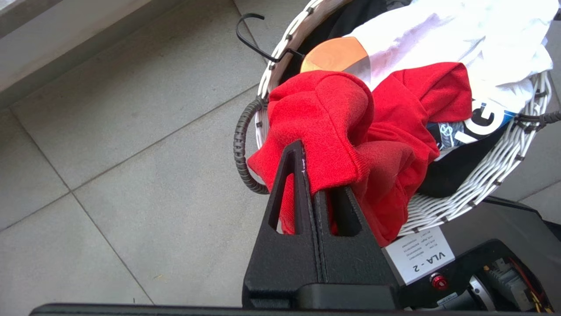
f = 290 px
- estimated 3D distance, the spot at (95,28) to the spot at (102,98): 18.5 cm
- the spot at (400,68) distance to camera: 36.0 cm
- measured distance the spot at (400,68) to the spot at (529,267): 46.9 cm
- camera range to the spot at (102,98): 68.3 cm
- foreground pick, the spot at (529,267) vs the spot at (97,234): the spot at (529,267)
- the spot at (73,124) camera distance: 69.4 cm
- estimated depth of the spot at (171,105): 69.2 cm
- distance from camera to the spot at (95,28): 55.1 cm
